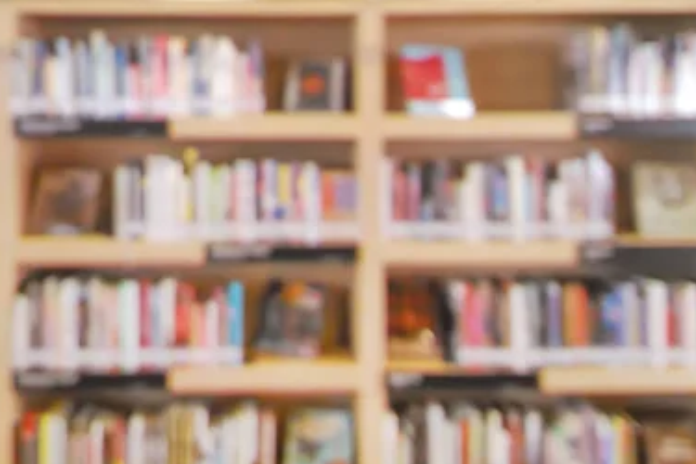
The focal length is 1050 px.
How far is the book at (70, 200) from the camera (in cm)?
349.2
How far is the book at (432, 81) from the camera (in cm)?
345.7
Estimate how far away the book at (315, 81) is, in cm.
347.9
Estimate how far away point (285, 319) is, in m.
3.461
